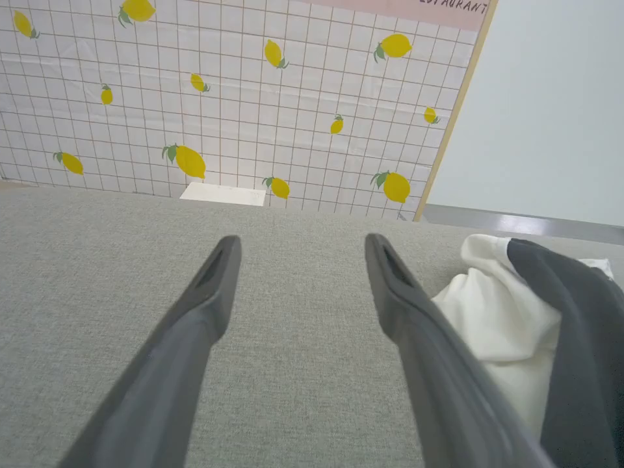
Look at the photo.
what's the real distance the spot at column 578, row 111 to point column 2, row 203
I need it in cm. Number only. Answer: 143.4
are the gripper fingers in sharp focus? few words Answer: no, they're blurry
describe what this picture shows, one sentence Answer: Two dark gripper fingers reach over a grey textured surface with crumpled white and dark grey fabric at the right, and a white grid-patterned backdrop with yellow lemons stands behind.
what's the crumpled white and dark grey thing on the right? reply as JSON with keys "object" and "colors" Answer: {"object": "crumpled fabric", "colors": ["white", "dark grey"]}
